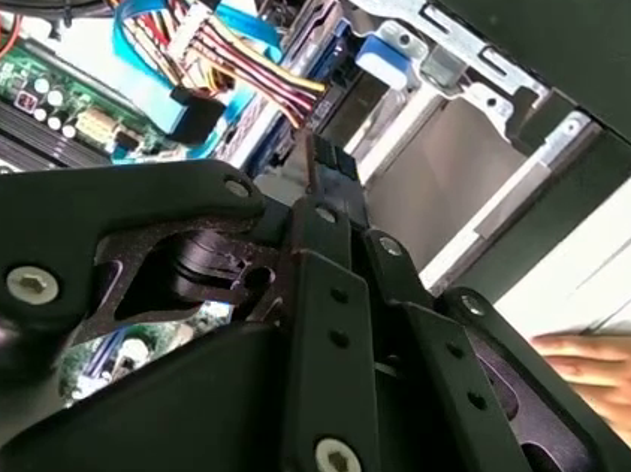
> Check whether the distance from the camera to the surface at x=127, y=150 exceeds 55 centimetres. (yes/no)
no
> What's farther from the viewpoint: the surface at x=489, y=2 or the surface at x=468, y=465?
the surface at x=489, y=2
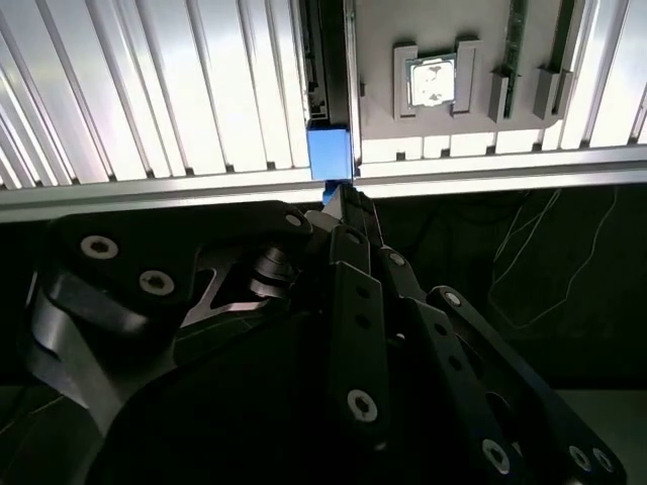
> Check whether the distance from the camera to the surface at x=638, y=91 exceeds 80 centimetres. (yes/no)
no
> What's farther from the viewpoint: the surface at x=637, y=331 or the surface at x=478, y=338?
the surface at x=637, y=331
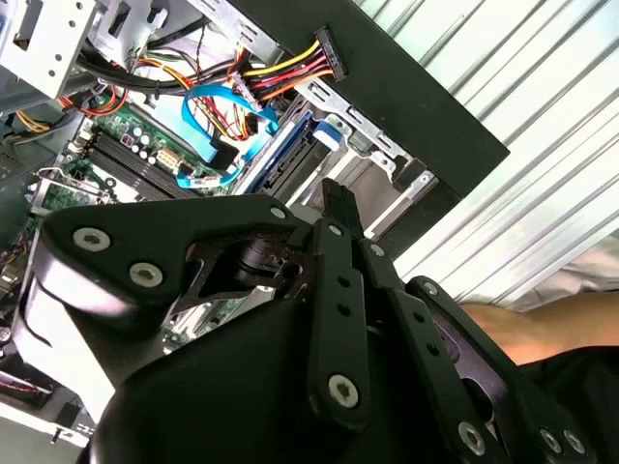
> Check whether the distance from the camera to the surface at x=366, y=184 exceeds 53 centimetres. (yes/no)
no
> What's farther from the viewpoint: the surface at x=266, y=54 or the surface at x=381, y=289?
the surface at x=266, y=54
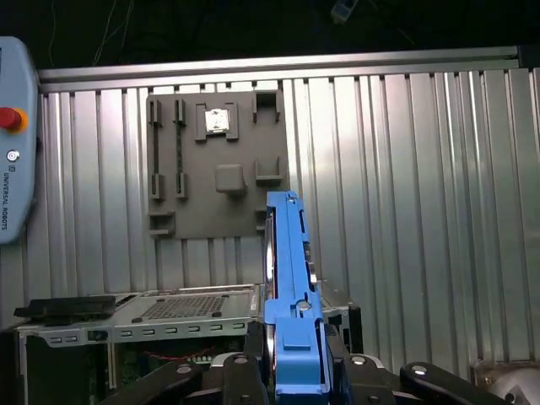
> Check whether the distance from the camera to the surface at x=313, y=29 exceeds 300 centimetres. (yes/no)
no
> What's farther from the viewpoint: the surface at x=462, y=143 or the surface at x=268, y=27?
the surface at x=268, y=27
